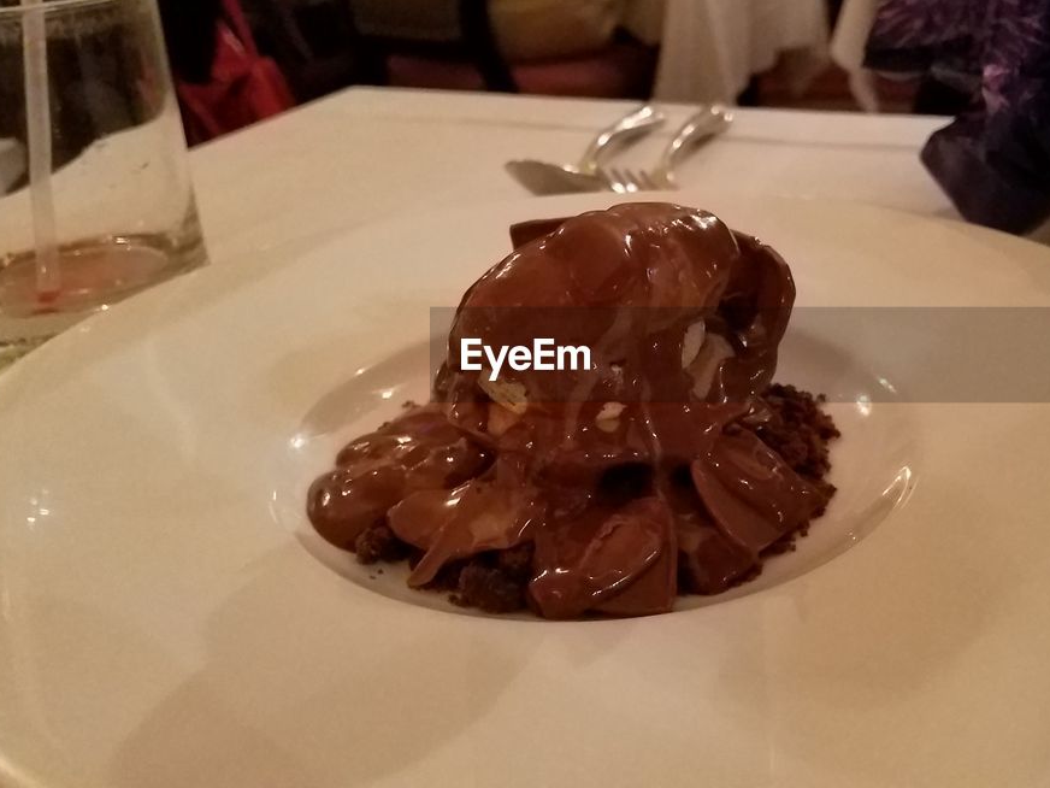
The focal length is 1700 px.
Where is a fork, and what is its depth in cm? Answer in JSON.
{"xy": [671, 156], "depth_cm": 84.3}
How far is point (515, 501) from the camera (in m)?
0.52
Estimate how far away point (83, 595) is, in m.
0.46
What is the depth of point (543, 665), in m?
0.44
